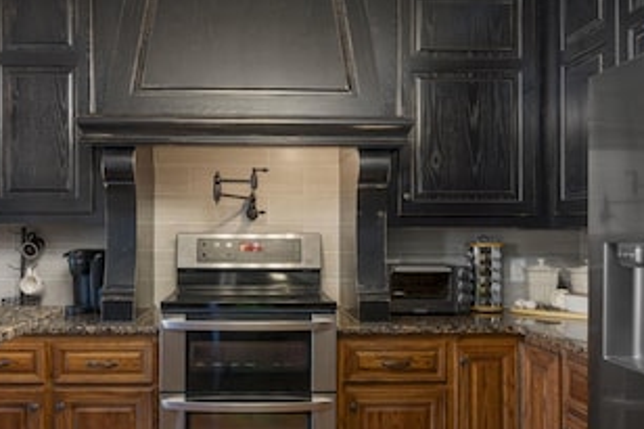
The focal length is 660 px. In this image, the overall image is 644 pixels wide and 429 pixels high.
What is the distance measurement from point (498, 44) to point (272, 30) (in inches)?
42.0

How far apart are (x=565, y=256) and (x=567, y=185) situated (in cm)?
62

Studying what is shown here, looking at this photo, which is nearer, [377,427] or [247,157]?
[377,427]

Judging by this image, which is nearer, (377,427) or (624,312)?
(624,312)

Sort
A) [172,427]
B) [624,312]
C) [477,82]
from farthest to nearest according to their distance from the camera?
[477,82], [172,427], [624,312]

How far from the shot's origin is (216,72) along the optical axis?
9.78 ft

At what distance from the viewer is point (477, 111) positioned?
3.20 metres

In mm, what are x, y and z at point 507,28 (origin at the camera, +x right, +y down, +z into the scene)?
(860, -873, 3228)

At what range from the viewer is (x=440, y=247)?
3.47 m

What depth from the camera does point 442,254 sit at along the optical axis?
3.47 metres

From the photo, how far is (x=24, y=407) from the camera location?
8.81 feet

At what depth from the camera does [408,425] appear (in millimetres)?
2857

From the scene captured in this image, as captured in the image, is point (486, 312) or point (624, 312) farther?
point (486, 312)

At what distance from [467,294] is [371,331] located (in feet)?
2.20

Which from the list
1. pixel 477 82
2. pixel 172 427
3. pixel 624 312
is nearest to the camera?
pixel 624 312

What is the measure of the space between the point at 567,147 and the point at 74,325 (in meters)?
2.30

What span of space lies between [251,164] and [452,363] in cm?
136

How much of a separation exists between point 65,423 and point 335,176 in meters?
1.73

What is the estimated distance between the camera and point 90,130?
283 cm

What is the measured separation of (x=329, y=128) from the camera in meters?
2.96

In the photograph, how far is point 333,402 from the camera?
2794 millimetres

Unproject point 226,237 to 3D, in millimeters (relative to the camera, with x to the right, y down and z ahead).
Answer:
(-470, 114, 3205)

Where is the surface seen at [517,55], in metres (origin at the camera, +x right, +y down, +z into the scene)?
(0.91, -0.74, 3.22)
